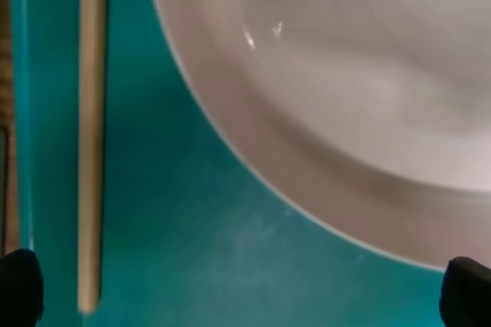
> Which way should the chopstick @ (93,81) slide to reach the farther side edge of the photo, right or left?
Right
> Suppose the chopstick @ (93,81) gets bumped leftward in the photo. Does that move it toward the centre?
No
